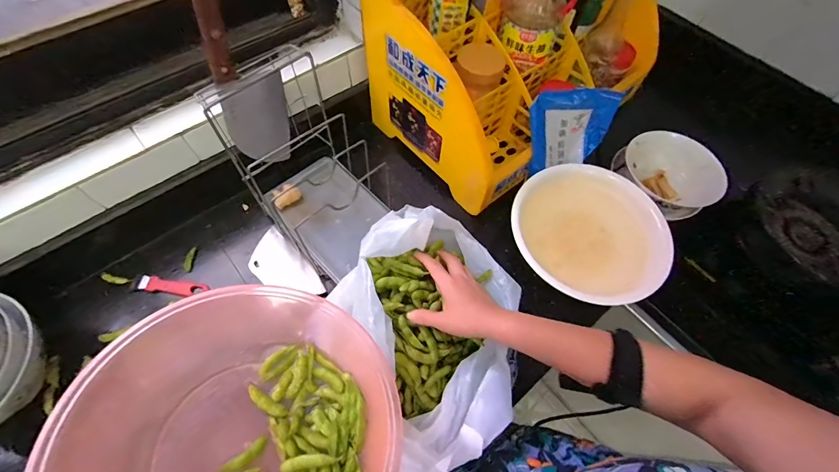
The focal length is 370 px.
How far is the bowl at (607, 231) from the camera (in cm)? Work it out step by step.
Edges: (513, 234), (671, 234)
Physical size ≈ 27.4 cm
Apparent size = 671 - 513 = 158 px
Depth = focal length · physical size / apparent size = 370 · 27.4 / 158 = 64.2 cm
